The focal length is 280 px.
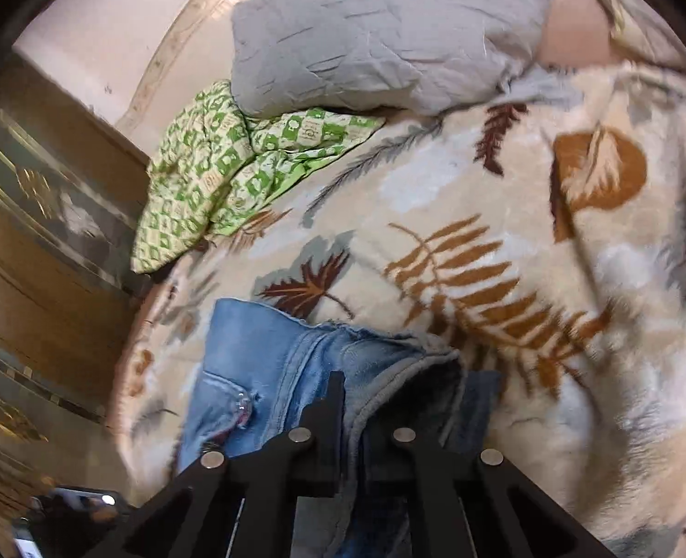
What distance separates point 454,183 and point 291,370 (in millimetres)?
205

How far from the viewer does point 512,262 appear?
6.37 inches

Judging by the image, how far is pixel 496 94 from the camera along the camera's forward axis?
0.237m

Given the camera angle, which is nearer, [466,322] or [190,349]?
[466,322]

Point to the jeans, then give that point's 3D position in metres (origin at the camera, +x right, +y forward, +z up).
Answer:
[269, 362], at (-0.041, 0.149, -0.046)

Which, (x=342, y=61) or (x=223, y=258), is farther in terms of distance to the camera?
(x=223, y=258)

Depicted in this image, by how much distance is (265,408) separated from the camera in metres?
0.135

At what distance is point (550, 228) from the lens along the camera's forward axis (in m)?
0.155

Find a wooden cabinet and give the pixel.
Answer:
[44,265]

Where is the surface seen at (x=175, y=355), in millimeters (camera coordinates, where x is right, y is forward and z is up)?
(-251, 356, -109)

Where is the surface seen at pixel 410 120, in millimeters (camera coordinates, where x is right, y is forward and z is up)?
(90, 336, 218)

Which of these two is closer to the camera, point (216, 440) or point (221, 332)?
point (216, 440)

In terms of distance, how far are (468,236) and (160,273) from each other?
2.343ft

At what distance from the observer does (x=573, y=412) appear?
3.62 inches

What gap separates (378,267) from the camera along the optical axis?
228mm

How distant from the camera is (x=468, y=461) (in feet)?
0.202

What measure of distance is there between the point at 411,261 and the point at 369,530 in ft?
0.591

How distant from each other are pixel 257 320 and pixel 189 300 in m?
0.328

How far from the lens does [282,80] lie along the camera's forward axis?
1.163 ft
